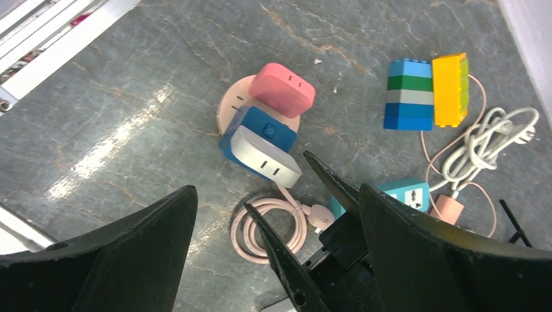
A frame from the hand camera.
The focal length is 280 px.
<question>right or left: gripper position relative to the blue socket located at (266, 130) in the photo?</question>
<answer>right</answer>
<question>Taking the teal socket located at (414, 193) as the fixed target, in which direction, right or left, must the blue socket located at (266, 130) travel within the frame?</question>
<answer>right</answer>
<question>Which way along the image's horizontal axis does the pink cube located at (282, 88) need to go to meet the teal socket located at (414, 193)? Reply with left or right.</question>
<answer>right</answer>
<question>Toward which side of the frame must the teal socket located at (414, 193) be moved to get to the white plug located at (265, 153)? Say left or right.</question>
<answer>left</answer>
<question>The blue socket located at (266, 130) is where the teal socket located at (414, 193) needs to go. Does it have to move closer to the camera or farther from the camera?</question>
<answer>closer</answer>
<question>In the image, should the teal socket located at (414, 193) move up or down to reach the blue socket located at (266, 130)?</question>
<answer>up</answer>
